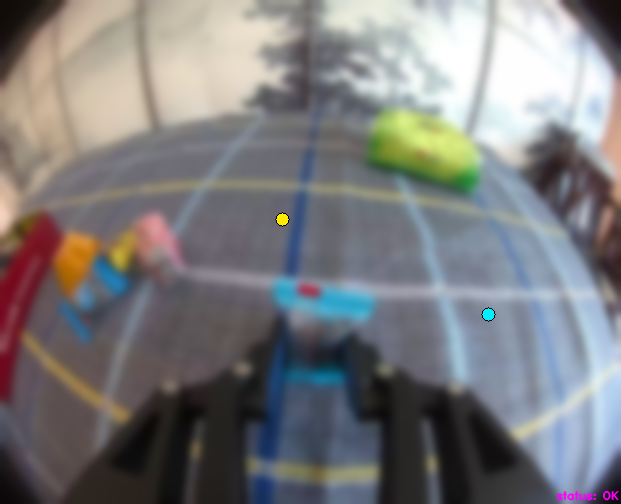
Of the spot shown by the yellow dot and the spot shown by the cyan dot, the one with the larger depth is the spot shown by the yellow dot.
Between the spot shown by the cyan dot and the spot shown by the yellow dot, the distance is 0.17 m.
